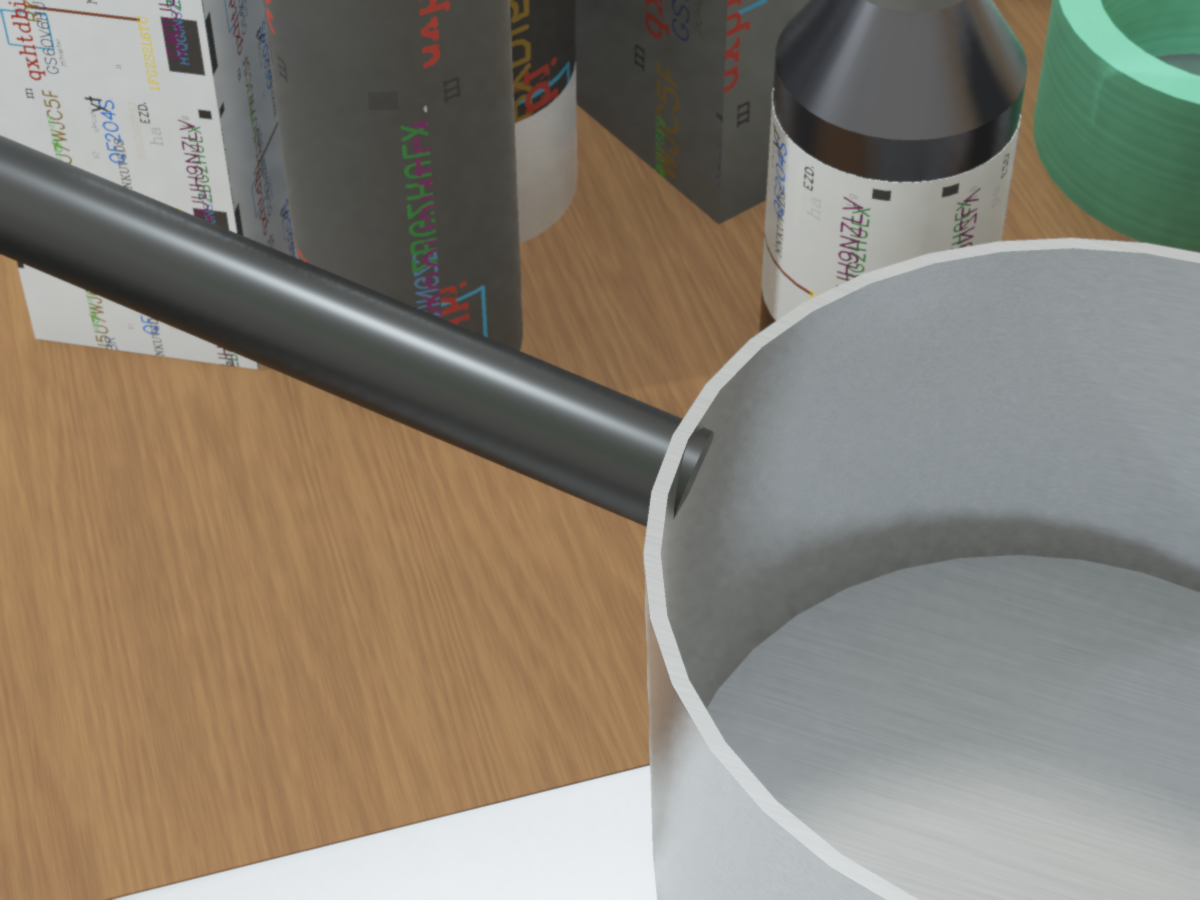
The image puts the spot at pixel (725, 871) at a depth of 16.6 inches.
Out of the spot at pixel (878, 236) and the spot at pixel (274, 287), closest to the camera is the spot at pixel (274, 287).
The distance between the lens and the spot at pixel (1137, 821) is 19.7 inches.
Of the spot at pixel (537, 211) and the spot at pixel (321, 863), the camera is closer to the spot at pixel (321, 863).
